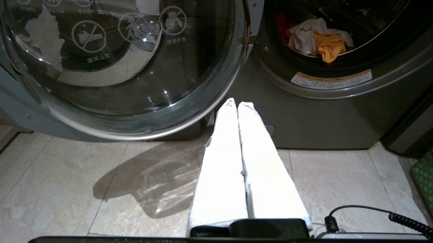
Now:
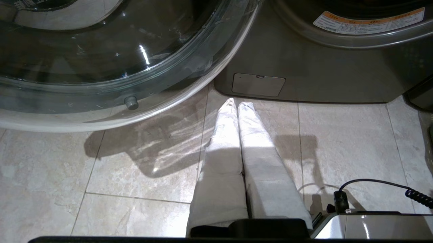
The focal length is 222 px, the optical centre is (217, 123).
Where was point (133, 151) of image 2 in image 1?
[139, 193]
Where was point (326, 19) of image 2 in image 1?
[300, 78]
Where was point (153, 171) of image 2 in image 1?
[156, 212]
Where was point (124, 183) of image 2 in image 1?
[127, 224]
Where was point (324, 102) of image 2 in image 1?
[313, 149]
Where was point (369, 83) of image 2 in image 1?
[347, 130]
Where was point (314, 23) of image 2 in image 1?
[291, 80]
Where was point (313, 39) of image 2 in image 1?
[292, 93]
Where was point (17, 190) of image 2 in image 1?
[22, 231]
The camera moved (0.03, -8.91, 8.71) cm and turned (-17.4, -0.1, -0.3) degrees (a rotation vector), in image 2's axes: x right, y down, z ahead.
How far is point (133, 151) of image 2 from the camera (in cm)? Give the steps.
Same point in image 1: (139, 193)
Lens distortion: small
With the camera's turn undone = (139, 193) rotated by (17.4, 0.1, 0.3) degrees = (143, 123)
Disparity in y = 123 − 151 = -28 px
Pixels from centre = 123 − 123 = 0 px
Depth = (focal length × move down − pixels from centre × move ahead) ÷ disparity = (222 × (-8.91) − 0 × 8.71) ÷ (-28) = (-1978.02 − 0) ÷ (-28) = -1978.02 ÷ (-28) = 70.6 cm
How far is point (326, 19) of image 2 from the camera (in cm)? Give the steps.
Same point in image 1: (300, 78)
Lens distortion: small
With the camera's turn undone = (300, 78) rotated by (17.4, 0.1, 0.3) degrees = (311, 1)
Disparity in y = 1 − 19 = -18 px
Pixels from centre = 1 − 123 = -122 px
Depth = (focal length × move down − pixels from centre × move ahead) ÷ disparity = (222 × (-8.91) − (-122) × 8.71) ÷ (-18) = (-1978.02 − (-1062.62)) ÷ (-18) = -915.4 ÷ (-18) = 50.9 cm
